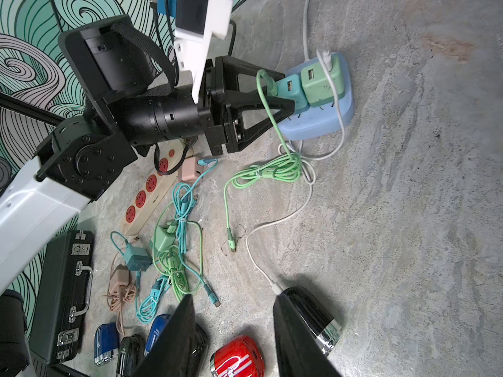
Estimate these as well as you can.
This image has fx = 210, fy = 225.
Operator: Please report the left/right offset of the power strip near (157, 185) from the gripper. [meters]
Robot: For the power strip near (157, 185): 0.160 m left.
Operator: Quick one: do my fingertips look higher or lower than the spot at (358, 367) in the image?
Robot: In the image, the fingertips appear higher than the spot at (358, 367).
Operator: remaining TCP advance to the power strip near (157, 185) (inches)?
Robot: About 13.5 in, forward only.
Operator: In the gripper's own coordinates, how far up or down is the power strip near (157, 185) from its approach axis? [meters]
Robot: Shift 0.113 m down.
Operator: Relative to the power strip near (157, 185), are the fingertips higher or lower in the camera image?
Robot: The fingertips are lower in the camera image.
